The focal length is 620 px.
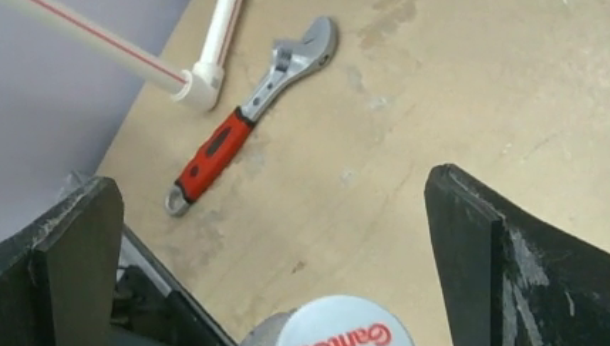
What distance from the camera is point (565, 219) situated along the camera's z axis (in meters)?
0.474

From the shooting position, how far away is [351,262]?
569mm

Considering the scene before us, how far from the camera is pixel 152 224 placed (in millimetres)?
751

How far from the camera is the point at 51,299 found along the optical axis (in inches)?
4.14

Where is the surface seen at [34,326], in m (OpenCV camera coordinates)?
(-0.047, 0.027, 0.103)

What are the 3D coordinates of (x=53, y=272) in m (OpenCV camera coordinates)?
(-0.045, 0.018, 0.107)

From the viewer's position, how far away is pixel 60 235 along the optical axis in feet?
0.366

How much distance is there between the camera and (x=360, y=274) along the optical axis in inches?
21.90

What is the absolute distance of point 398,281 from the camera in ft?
1.737

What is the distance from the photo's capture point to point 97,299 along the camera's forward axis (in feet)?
0.433

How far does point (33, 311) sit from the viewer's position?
0.103 metres
